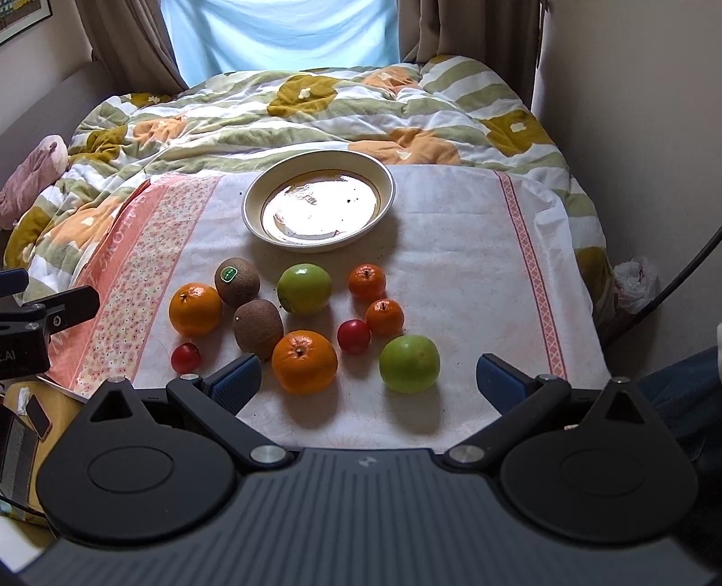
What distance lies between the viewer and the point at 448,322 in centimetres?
33.8

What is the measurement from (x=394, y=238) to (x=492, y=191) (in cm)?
16.9

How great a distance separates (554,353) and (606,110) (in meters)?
0.92

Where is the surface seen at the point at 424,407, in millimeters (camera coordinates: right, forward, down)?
(57, 290, 104)

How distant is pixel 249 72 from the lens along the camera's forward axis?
1127mm

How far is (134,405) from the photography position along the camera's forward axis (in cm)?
6.8

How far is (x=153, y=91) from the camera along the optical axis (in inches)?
50.10

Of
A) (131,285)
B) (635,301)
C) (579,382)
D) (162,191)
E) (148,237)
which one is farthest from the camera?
(635,301)

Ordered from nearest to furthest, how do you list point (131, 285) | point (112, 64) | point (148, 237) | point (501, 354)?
point (501, 354) → point (131, 285) → point (148, 237) → point (112, 64)

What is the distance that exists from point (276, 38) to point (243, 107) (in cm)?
60.8

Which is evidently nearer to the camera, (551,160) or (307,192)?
(307,192)

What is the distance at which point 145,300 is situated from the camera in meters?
0.38

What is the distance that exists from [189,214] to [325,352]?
34.4 cm

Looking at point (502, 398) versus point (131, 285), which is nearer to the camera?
point (502, 398)

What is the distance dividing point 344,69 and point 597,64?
99.6 cm

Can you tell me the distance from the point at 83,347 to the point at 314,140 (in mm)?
778

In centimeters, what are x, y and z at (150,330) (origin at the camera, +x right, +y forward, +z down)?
(-25.7, 35.4, 4.8)

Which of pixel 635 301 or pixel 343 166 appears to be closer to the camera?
pixel 343 166

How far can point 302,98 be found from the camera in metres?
0.97

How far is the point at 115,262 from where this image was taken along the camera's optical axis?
42.6 cm

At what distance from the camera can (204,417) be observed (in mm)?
69

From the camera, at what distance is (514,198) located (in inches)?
17.00

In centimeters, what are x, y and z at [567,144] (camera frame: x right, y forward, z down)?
(77.4, 99.8, -54.5)
